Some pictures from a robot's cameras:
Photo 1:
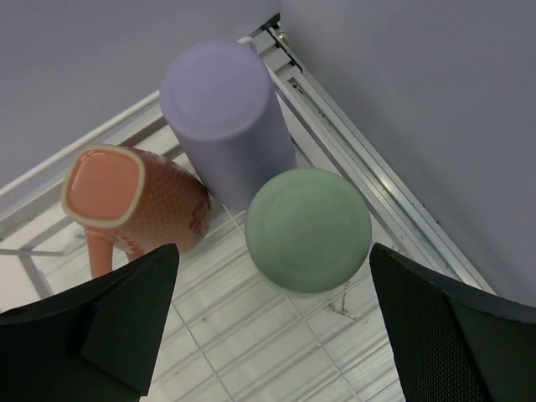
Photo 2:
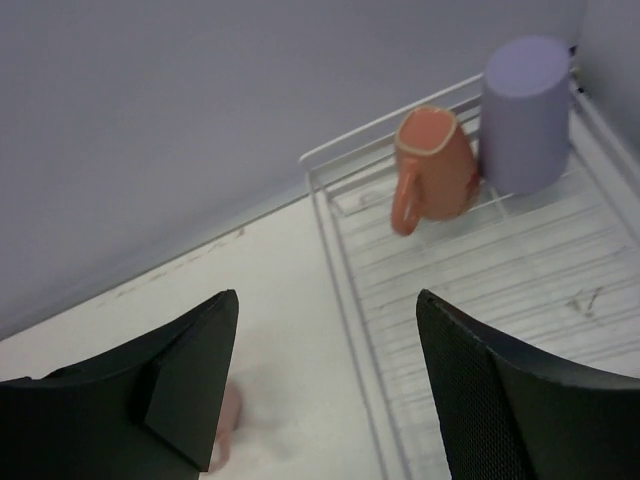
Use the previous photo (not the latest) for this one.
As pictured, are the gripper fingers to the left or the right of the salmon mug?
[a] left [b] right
[b] right
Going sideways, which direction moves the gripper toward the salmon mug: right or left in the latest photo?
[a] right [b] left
[a] right
